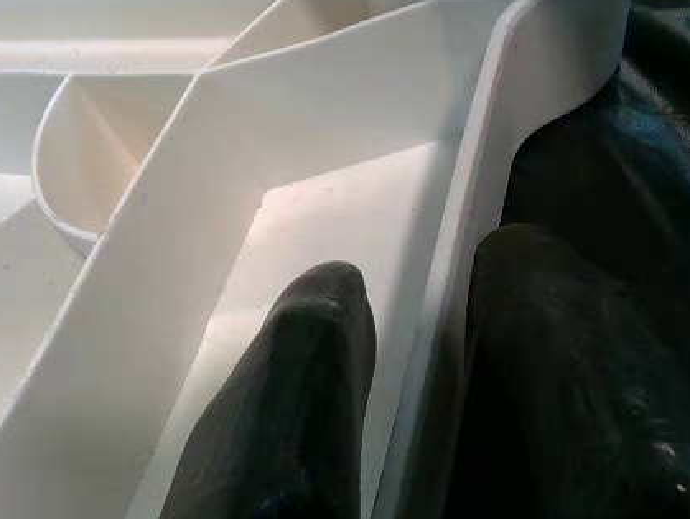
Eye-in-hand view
What's the z-distance of the point at (478, 203) from the camera?
Answer:
0.102 m
is the point at (356, 63) nearer to camera compared to the point at (450, 229)
Reply YES or NO.
Answer:
NO
Is the gap between the camera and the point at (545, 93) smaller than 0.28 m? Reply YES or NO.
Answer:
YES
At what distance from the camera does the point at (188, 468) appear?
Answer:
0.066 m
depth from camera for the point at (112, 368)
Answer:
0.123 m
Tell me how far into the scene the point at (104, 147) sits, measured from the camera.
Answer:
0.161 m
